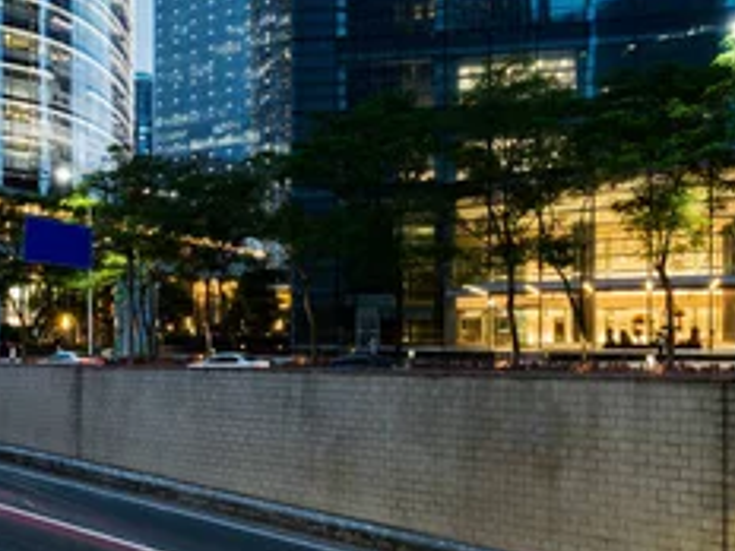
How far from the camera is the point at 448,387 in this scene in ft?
60.5

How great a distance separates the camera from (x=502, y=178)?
108 feet

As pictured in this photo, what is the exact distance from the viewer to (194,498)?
2131 centimetres

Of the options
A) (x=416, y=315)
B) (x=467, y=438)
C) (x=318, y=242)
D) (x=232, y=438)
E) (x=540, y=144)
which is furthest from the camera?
(x=416, y=315)

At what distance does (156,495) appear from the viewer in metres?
21.8

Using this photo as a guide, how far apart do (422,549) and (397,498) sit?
1408mm

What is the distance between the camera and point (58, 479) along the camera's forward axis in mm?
23131

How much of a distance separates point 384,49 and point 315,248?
3011 cm

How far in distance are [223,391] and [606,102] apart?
17.9 metres

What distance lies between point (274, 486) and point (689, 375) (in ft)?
30.6

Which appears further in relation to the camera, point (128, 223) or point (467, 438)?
point (128, 223)

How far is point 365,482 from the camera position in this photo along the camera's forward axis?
19.2 m

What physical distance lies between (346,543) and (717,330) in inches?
1571

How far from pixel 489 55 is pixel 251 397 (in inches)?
1919

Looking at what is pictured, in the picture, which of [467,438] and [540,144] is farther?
[540,144]

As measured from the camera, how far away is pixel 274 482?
2058 cm

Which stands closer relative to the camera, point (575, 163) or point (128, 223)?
point (575, 163)

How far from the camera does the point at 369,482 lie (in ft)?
62.7

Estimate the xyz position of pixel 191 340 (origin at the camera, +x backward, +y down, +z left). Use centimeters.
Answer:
(-7180, 560, 1515)

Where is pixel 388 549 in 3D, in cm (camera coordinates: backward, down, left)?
(-1791, 573, -35)

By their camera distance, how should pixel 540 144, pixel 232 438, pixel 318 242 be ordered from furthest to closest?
pixel 318 242 → pixel 540 144 → pixel 232 438

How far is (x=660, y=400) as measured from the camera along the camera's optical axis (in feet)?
53.2

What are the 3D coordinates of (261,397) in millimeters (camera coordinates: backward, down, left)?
(-21142, 3058, 2705)
